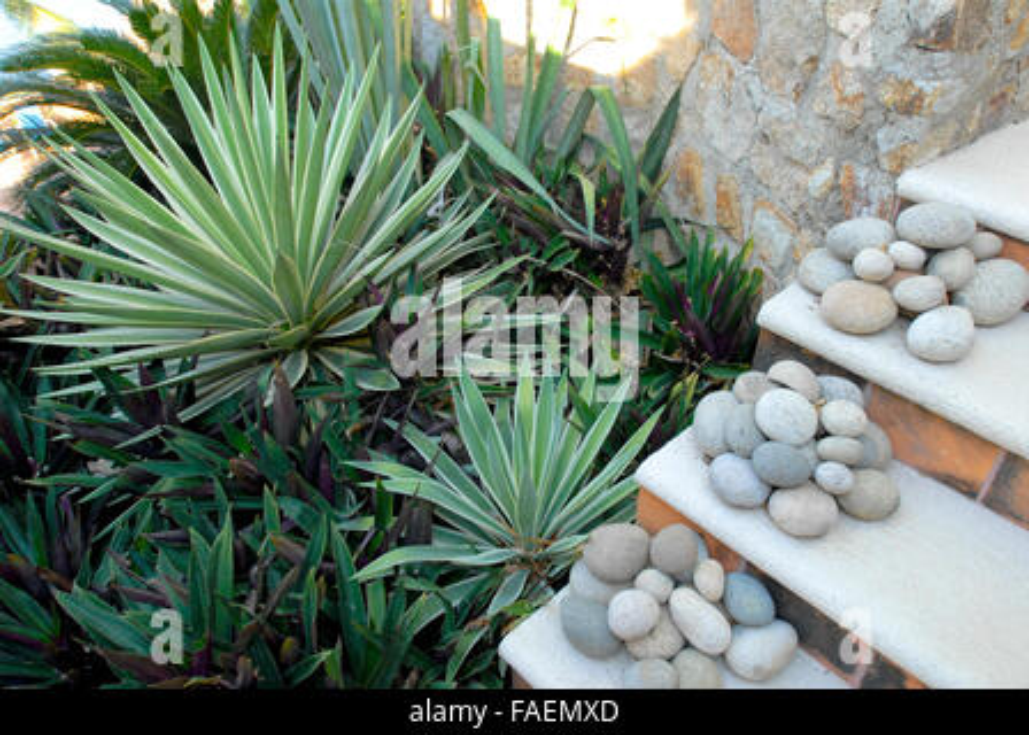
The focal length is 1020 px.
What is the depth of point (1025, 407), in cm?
155.6
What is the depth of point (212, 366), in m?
2.103
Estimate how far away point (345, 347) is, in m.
2.216
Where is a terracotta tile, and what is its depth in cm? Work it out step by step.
Location: (933, 442)
Opposite edges: (869, 400), (988, 478)
Size in pixels = √((988 - 869)² + (478 - 400)²) = 142 px
Physical size ≈ 23.2 cm
Depth = focal length × physical size / size in pixels = 1020 × 23.2 / 142 = 166.6 cm
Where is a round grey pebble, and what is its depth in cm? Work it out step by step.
Location: (935, 226)
Opposite edges: (896, 223), (975, 228)
Size in pixels = √((975 - 896)² + (228 - 223)²) = 79 px
Physical size ≈ 13.4 cm
Depth = focal length × physical size / size in pixels = 1020 × 13.4 / 79 = 173.0 cm
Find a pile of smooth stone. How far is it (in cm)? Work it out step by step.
Location: (671, 612)
Opposite edges: (573, 575), (793, 655)
Size in pixels = √((793 - 573)² + (655 - 575)²) = 234 px
Physical size ≈ 36.4 cm
Depth = focal length × physical size / size in pixels = 1020 × 36.4 / 234 = 158.7 cm
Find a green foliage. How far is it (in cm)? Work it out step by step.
Location: (515, 485)
Opposite edges: (359, 575), (658, 416)
Size in pixels = √((658 - 359)² + (575 - 416)²) = 339 px
Physical size ≈ 62.7 cm
Depth = focal length × physical size / size in pixels = 1020 × 62.7 / 339 = 188.7 cm
